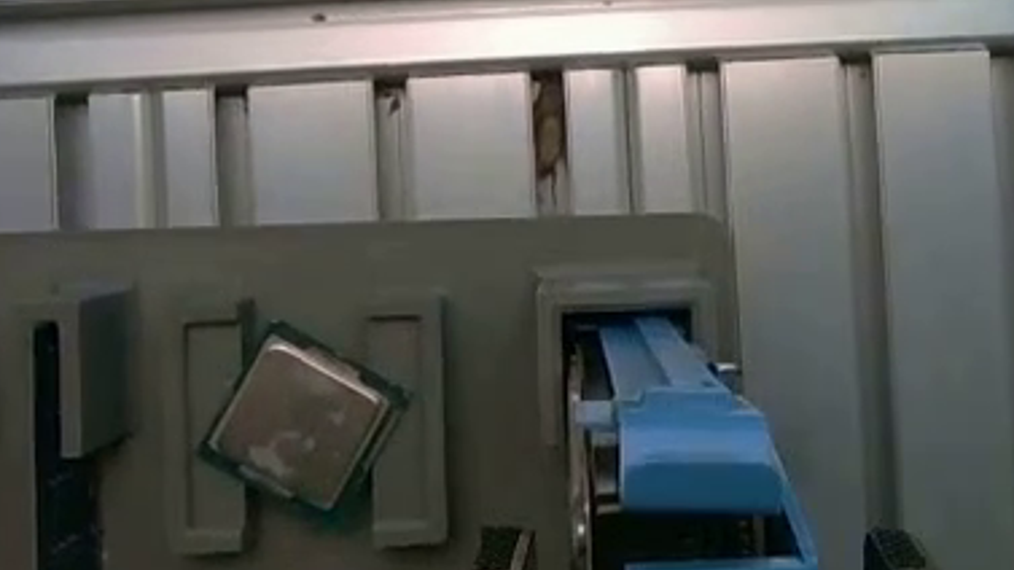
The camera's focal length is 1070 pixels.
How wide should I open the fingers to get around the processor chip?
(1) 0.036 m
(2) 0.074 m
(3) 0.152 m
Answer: 1
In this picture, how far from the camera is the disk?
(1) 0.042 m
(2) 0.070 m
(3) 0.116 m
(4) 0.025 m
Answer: 3
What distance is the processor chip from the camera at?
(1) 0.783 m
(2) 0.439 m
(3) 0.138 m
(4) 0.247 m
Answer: 4
